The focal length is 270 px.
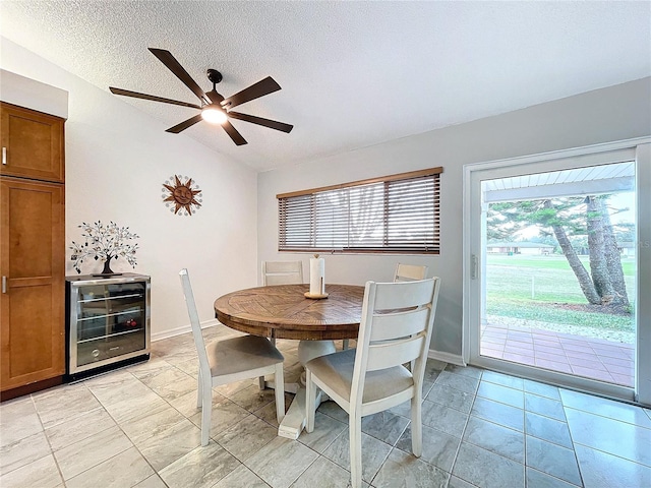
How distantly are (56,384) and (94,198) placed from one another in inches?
70.2

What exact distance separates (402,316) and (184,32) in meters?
2.60

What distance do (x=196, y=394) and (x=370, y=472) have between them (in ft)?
4.62

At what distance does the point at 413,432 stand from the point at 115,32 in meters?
3.63

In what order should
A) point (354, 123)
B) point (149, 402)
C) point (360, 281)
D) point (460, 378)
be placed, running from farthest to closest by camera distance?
1. point (360, 281)
2. point (354, 123)
3. point (460, 378)
4. point (149, 402)

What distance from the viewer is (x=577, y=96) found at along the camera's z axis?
2.13 meters

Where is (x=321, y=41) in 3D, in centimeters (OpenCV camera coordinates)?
(-3, -148, 195)

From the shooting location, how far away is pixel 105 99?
9.61 ft

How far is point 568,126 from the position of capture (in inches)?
85.4

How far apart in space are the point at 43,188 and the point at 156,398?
6.14 ft

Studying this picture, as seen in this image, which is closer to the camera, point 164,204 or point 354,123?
point 354,123

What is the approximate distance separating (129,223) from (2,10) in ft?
6.28

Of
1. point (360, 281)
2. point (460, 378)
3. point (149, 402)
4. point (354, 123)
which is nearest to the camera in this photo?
point (149, 402)

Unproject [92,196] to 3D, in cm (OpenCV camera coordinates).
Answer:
(-248, -50, 283)

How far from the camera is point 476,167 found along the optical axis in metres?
2.55

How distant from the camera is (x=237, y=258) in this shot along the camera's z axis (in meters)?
4.25

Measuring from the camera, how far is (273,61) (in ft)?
7.21

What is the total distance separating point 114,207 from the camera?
9.78 feet

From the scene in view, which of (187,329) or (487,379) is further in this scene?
(187,329)

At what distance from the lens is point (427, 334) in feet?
4.66

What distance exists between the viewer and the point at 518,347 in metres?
2.53

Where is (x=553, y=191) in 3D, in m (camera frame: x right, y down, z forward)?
(2.00, -0.46, 2.33)

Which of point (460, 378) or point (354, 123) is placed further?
point (354, 123)
